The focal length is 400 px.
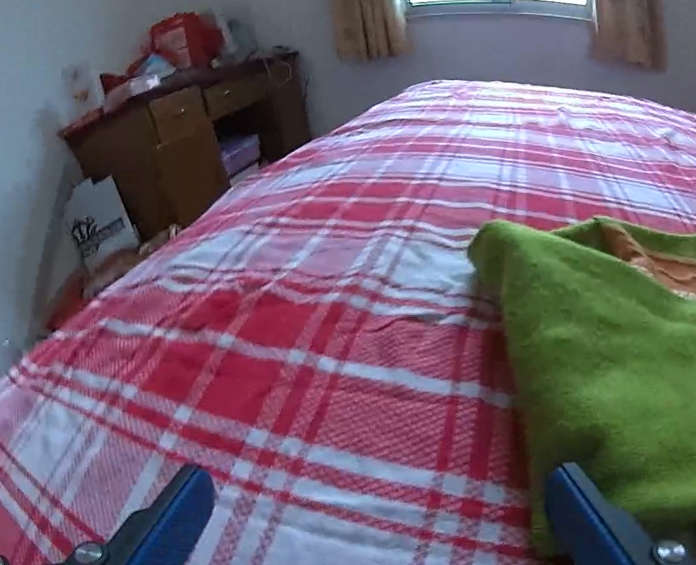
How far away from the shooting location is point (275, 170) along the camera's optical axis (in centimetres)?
45.7

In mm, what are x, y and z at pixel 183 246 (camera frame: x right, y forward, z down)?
(-140, 321, -35)

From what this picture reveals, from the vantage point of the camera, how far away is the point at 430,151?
0.404m

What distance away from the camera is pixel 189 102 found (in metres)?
1.372

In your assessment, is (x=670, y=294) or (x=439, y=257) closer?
(x=670, y=294)

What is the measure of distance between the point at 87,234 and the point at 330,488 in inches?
69.82

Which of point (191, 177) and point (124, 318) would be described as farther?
point (191, 177)

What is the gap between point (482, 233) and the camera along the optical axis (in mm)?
196

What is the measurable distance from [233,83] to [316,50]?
0.626 m

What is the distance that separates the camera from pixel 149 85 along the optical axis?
1196 mm

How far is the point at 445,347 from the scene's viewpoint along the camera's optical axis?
0.164m

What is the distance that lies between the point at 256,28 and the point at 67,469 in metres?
2.477

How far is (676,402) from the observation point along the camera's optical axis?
98mm

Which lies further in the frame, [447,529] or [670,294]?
[670,294]

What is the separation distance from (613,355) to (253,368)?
14.6cm

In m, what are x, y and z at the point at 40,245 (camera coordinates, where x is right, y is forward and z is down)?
(-1.289, 1.317, -0.221)

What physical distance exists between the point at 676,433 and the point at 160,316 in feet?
0.822

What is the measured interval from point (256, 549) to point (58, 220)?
181.6 cm

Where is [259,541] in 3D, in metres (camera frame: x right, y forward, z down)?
(-0.030, 0.105, 0.080)

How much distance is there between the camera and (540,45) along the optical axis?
1.552 metres

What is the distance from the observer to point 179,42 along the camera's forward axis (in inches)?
63.68

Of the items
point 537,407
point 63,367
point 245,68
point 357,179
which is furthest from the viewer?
point 245,68

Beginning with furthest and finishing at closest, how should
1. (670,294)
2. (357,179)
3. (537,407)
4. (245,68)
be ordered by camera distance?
(245,68) > (357,179) > (670,294) > (537,407)
